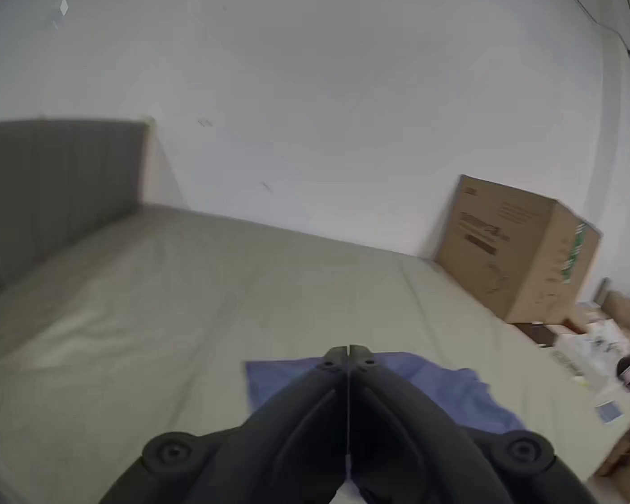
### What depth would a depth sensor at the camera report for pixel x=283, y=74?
88.7 cm

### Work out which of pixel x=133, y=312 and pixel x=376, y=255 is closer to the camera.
pixel x=133, y=312

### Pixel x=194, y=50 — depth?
80.4 cm

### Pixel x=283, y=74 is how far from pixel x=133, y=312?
99.0 cm

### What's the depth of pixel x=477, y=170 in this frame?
107.7 cm

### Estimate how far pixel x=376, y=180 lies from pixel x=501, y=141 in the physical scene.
75.0 cm

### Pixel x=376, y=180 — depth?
108.0 cm

